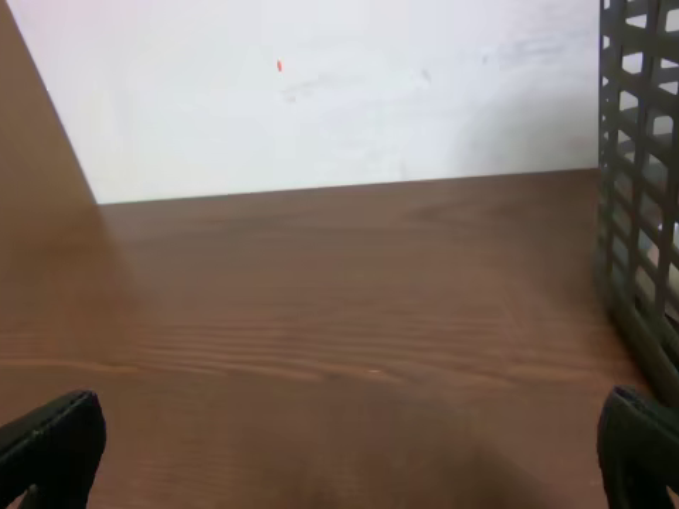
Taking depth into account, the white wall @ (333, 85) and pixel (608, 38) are 36.5 cm apart.
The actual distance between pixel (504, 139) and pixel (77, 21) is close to 57.2 cm.
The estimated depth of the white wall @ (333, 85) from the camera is 57.8 cm.
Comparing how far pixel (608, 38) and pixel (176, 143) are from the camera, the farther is pixel (176, 143).
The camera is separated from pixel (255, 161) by 65.3 cm.
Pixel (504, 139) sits 58.1 cm from the camera.
